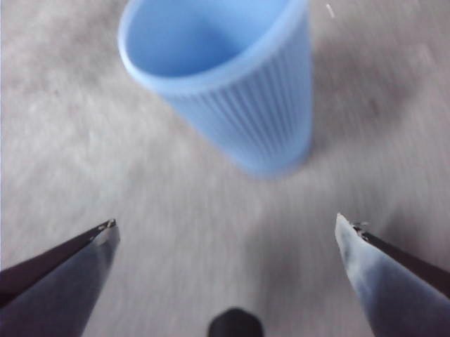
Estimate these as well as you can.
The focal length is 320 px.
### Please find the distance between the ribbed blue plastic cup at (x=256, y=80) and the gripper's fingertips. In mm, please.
About 61 mm

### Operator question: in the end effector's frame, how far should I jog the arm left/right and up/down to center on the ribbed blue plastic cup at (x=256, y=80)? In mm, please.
Right by 10 mm and up by 60 mm

